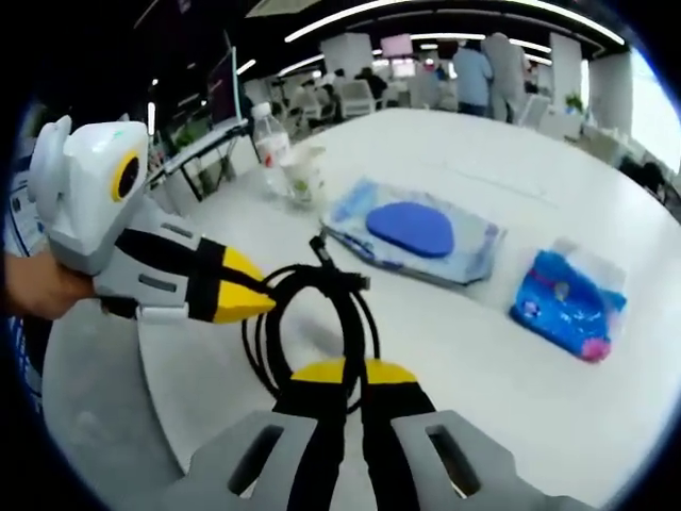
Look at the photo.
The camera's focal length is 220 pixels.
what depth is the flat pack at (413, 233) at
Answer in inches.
9.5 inches

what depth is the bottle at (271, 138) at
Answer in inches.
12.6 inches

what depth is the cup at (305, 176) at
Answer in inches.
11.8 inches

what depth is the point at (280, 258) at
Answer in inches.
10.8 inches

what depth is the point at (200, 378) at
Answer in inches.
6.7 inches

